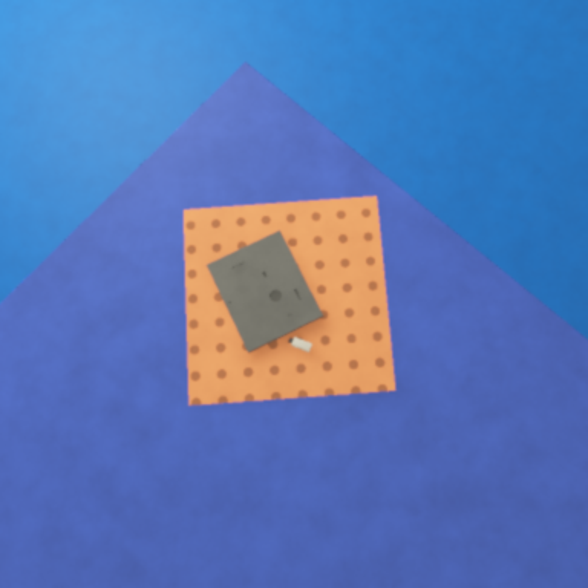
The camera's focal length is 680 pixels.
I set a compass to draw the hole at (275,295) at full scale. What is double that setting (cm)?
1.9

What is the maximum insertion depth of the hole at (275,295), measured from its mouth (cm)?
0.7

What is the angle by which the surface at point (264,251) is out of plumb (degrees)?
90

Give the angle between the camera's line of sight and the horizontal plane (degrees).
77

